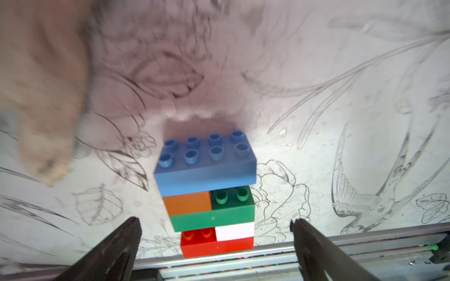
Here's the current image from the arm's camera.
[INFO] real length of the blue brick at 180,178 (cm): 6.4
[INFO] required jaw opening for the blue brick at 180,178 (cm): 3.6
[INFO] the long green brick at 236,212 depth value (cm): 11.8
